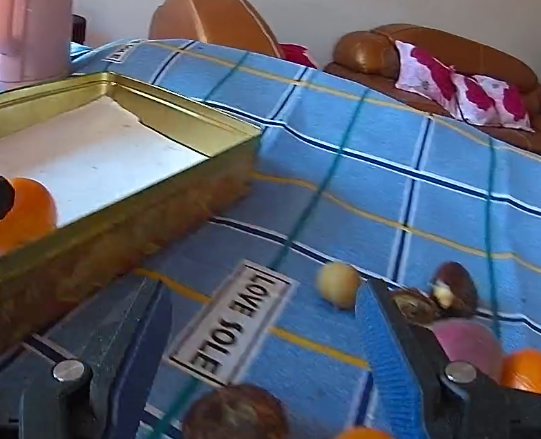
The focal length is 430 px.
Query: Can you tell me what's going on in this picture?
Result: A gripper with two dark fingers is held over a table covered in a blue checked cloth, with a gold-rimmed tray on the left, several round fruit-like items nearby and a brown sofa with cushions behind.
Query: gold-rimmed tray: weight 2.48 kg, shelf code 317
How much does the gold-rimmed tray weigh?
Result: The gold-rimmed tray weighs 2.48 kg.
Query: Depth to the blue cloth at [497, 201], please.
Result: around 37.1 cm
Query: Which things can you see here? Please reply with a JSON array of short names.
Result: ["blue checked tablecloth", "gold-rimmed tray", "orange round fruit", "small tan round object", "dark brown round objects", "pinkish-purple round object", "black gripper fingers", "brown sofa", "patterned cushions"]
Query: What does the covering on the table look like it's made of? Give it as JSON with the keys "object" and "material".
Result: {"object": "table covering", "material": "woven fabric"}
